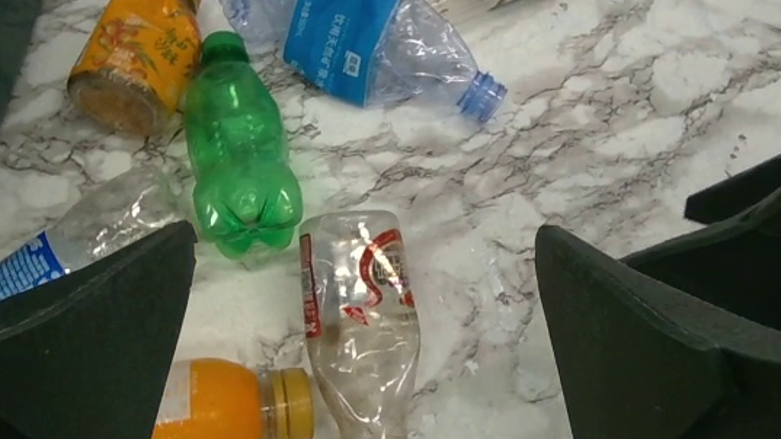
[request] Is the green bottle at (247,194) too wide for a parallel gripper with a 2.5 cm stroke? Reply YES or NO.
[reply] YES
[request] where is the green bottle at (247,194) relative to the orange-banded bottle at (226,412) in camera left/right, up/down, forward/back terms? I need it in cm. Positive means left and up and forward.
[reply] [-0.3, +10.2, +3.2]
